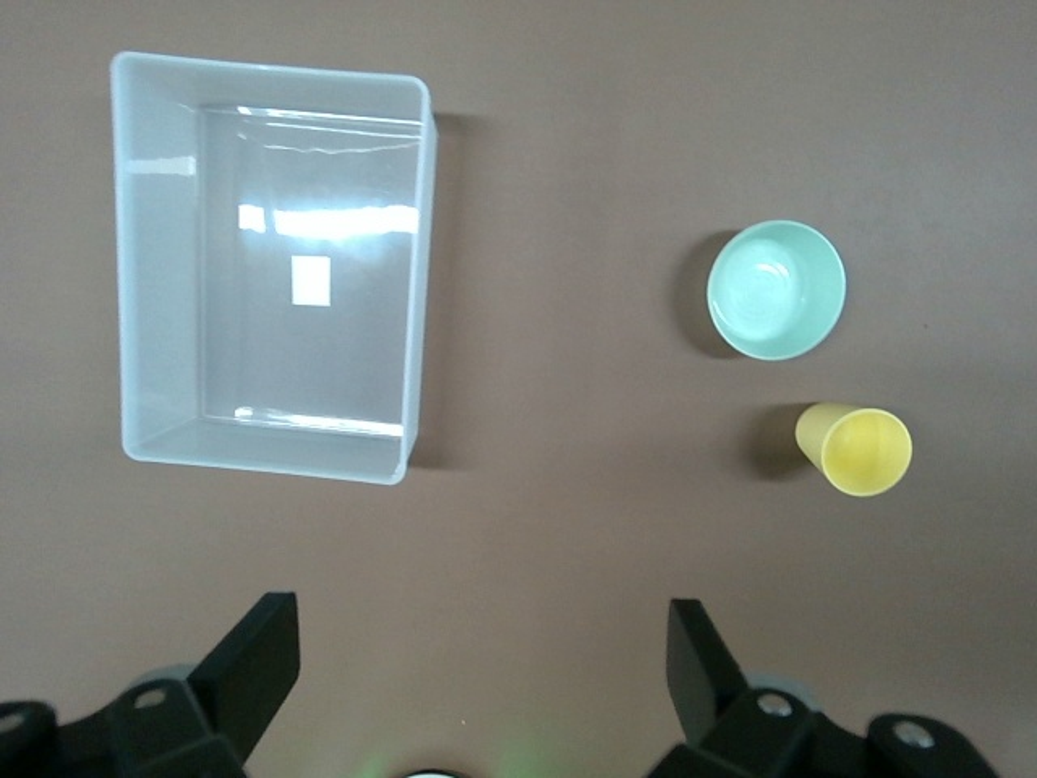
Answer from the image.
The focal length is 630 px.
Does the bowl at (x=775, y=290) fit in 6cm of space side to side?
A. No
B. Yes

A

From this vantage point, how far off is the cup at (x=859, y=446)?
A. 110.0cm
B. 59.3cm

B

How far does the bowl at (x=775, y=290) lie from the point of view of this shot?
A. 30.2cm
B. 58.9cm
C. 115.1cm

B

